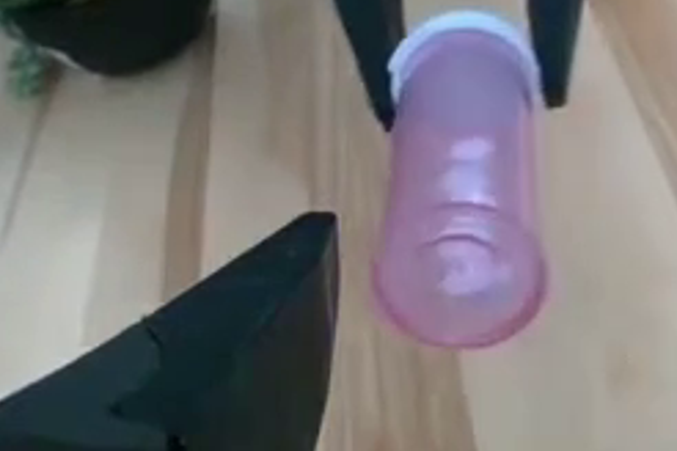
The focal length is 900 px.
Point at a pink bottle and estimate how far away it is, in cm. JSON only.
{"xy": [463, 262], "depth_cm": 10.9}
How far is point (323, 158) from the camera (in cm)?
37.1
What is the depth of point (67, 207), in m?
0.373
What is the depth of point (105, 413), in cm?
5.9
